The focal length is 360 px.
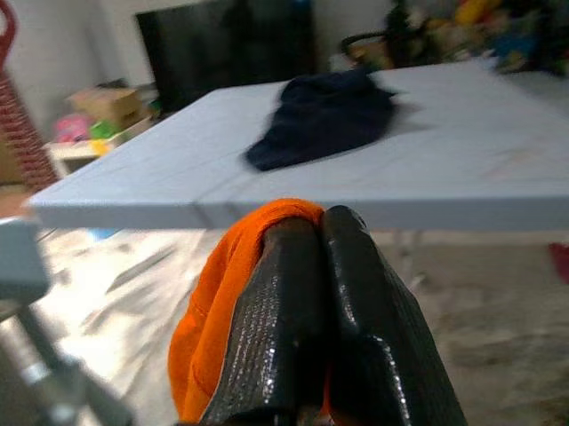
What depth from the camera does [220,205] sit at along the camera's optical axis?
16.79 inches

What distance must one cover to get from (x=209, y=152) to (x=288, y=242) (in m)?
0.531

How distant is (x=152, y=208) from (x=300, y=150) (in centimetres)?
20.8

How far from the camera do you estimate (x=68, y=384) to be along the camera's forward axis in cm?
80.1

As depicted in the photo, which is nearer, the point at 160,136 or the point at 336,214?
the point at 336,214

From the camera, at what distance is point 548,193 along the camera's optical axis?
359mm

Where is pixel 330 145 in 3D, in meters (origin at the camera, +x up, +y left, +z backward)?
(0.088, -0.064, -0.503)

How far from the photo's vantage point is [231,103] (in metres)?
0.883

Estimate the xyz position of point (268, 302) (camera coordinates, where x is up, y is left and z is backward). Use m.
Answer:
(-0.016, 0.003, -0.060)

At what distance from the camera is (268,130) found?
503 mm

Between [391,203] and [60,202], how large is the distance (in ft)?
1.428

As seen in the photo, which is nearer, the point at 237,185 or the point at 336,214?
the point at 336,214

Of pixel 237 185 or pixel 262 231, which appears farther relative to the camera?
pixel 237 185

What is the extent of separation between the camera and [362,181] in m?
0.419

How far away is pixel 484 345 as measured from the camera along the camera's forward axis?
3.235 ft

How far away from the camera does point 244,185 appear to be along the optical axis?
1.477ft

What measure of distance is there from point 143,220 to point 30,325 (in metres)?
0.543
